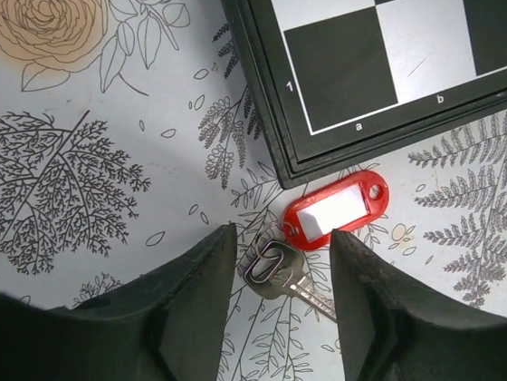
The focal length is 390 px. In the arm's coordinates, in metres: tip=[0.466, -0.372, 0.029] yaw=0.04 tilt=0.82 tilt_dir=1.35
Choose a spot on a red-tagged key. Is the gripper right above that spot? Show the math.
Red-tagged key: at (347, 204)
Spot straight below the gripper: (273, 233)
Error right in the picture ≈ 0.032 m
Error up in the picture ≈ 0.011 m
Picture right, in the arm's axes = (cos(yaw), sin(yaw)) = (cos(0.04), sin(0.04)) = (0.999, 0.040)
Picture up, in the arm's axes = (-sin(yaw), cos(yaw)) = (-0.040, 0.999)
Move = error right * picture right + error up * picture up = 0.032 * (0.999, 0.040) + 0.011 * (-0.040, 0.999) = (0.032, 0.012) m
Goal = tip + move = (0.466, -0.372) + (0.032, 0.012) = (0.498, -0.360) m
Length of the move = sqrt(0.032^2 + 0.012^2) = 0.034 m
Lined up (within 0.02 m)? 0.034 >= 0.02, so no
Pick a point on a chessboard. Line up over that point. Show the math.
Chessboard: at (389, 53)
Spot straight below the gripper: (273, 233)
Error right in the picture ≈ 0.038 m
Error up in the picture ≈ 0.068 m
Picture right, in the arm's axes = (cos(yaw), sin(yaw)) = (cos(0.04), sin(0.04)) = (0.999, 0.040)
Picture up, in the arm's axes = (-sin(yaw), cos(yaw)) = (-0.040, 0.999)
Move = error right * picture right + error up * picture up = 0.038 * (0.999, 0.040) + 0.068 * (-0.040, 0.999) = (0.035, 0.069) m
Goal = tip + move = (0.466, -0.372) + (0.035, 0.069) = (0.501, -0.303) m
Length of the move = sqrt(0.035^2 + 0.069^2) = 0.077 m
Lined up to begin with (within 0.02 m)? 0.077 >= 0.02, so no
